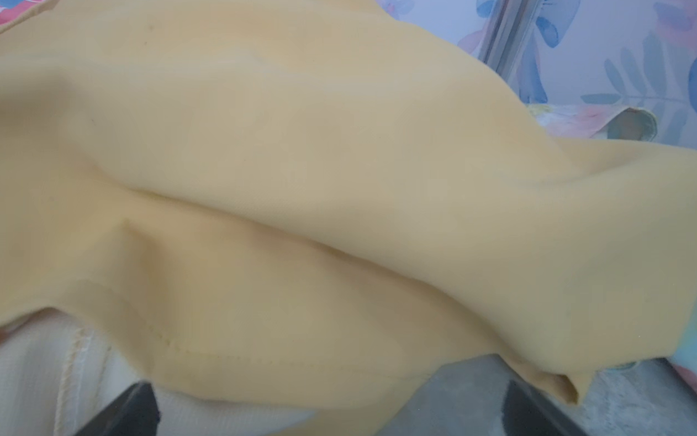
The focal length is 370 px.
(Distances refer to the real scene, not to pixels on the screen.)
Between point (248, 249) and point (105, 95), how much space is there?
0.215 feet

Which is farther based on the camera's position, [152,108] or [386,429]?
[386,429]

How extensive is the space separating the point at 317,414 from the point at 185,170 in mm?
92

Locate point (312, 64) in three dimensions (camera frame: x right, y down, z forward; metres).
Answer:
(-0.016, -0.062, 0.154)

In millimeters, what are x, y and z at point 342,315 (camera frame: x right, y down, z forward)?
(-3, 32, 137)

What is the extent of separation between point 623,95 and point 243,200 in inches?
14.64

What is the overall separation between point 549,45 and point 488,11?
89mm

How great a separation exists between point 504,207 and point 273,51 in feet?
0.368

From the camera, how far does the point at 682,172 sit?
17.2 centimetres

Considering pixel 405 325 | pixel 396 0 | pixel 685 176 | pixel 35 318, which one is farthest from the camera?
pixel 396 0

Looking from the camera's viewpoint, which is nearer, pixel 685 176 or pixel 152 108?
pixel 152 108

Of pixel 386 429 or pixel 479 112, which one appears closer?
pixel 479 112

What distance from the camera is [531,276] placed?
0.464 feet

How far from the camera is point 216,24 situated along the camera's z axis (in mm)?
164

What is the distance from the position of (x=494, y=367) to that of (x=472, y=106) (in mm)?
131

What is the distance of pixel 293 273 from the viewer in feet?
0.439

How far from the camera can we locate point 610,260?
0.156 meters

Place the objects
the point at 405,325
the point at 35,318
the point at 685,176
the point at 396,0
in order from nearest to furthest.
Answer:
the point at 35,318, the point at 405,325, the point at 685,176, the point at 396,0

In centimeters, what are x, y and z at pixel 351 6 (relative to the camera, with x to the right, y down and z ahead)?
(0.1, -10.2, 18.4)

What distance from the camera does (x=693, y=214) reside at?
171 mm

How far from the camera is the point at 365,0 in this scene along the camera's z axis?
0.191 m

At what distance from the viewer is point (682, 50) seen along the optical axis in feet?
0.959

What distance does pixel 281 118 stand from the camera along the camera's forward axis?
4.82 inches
